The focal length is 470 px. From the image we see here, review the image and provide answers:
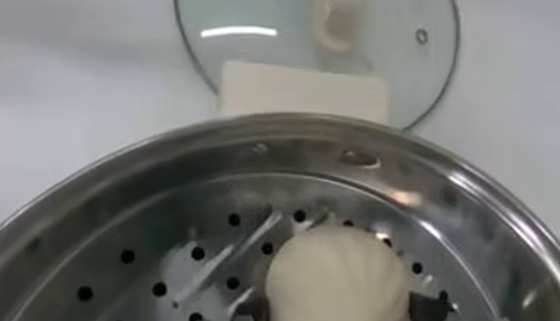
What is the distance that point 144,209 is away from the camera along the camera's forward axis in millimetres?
232

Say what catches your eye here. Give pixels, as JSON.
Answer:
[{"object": "baozi", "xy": [339, 289]}]

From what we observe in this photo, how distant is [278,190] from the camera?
0.807ft

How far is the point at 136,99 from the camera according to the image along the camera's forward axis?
0.41 metres

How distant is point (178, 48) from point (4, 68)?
13.8 cm

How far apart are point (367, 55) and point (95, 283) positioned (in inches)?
13.06

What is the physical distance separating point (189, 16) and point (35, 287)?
0.972 ft

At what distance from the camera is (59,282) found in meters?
0.22

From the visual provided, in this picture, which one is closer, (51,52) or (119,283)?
(119,283)

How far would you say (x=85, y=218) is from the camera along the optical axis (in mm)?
213

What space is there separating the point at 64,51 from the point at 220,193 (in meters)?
0.25

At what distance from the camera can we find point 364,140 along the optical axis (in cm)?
21.1

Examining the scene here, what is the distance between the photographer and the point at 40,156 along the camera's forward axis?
0.39 meters

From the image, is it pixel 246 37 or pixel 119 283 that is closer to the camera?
pixel 119 283

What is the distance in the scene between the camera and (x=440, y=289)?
0.26m

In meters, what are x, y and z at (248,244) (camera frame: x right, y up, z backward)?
(-0.016, -0.044, -0.241)

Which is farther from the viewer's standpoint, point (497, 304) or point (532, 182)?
point (532, 182)

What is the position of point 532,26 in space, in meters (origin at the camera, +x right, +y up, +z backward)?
(0.282, 0.150, -0.508)
